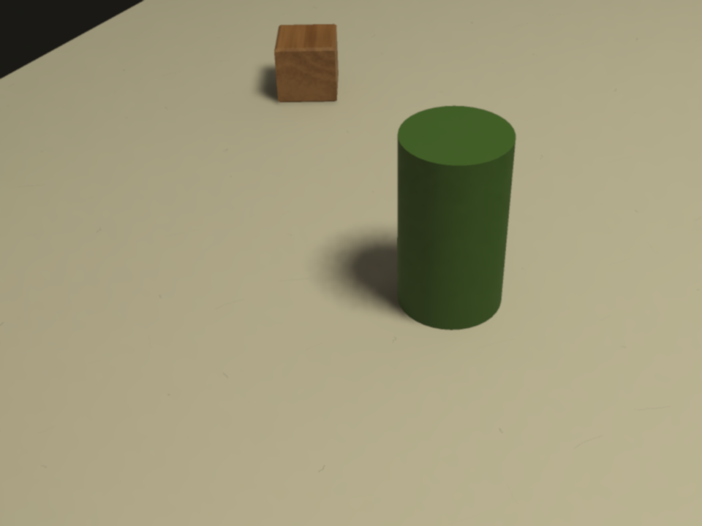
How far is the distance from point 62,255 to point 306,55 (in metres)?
0.187

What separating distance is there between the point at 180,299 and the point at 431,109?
140 millimetres

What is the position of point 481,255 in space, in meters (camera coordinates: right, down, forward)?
(0.053, -0.003, 0.392)

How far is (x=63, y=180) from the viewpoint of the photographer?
0.516 m

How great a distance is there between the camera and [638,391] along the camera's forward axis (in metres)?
0.382

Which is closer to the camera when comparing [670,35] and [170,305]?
[170,305]

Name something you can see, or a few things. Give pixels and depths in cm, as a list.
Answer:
- cylinder (453, 215): 37.7 cm

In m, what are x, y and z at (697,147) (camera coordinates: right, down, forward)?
(0.188, -0.062, 0.524)

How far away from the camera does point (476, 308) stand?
0.409 metres

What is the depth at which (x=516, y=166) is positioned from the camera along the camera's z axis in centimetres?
51.5

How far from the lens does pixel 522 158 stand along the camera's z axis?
52.1 centimetres

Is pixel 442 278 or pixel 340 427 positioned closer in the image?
pixel 340 427

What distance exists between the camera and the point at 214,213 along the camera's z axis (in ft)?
1.599

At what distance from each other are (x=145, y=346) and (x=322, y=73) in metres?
0.223

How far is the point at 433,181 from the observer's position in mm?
370

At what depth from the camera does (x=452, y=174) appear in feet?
1.200

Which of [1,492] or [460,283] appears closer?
[1,492]

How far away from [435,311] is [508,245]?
70mm
